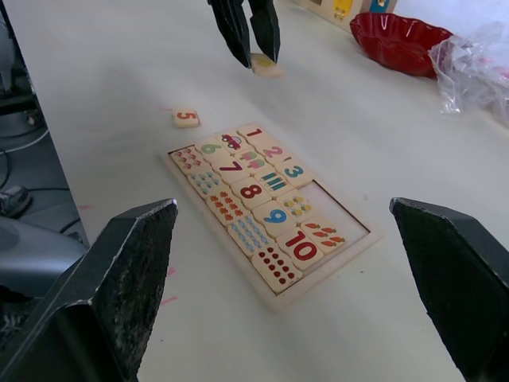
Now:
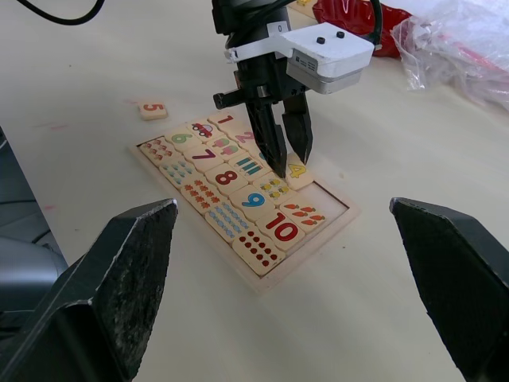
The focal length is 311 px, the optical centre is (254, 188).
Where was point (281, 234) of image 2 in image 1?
[300, 253]
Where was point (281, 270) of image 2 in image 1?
[298, 290]
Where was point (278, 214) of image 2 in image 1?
[299, 232]
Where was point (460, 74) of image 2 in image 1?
[499, 99]
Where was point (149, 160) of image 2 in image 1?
[178, 168]
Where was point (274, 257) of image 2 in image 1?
[291, 275]
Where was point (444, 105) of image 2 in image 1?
[480, 131]
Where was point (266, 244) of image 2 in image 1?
[285, 262]
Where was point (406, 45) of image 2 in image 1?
[444, 67]
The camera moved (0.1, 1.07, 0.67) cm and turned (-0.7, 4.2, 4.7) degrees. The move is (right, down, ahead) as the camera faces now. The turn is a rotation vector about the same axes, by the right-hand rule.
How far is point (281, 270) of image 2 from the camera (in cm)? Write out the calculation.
Same point in image 1: (298, 290)
Lens distortion: small
Corrected for the turn = (298, 290) rotated by (0.7, -4.2, -4.7) degrees = (283, 282)
Parallax in y = 282 - 270 = 12 px
Pixels from centre = 282 - 188 = 94 px
Depth = (focal length * move down - pixels from centre * move ahead) / parallax = (311 * 1.07 - 94 * 0.67) / 12 = (332.77 - 62.98) / 12 = 269.79 / 12 = 22.5 cm
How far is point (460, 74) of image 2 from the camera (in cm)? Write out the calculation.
Same point in image 1: (499, 99)
Lens distortion: too large to triangulate
Estimated depth ~ 45.9 cm
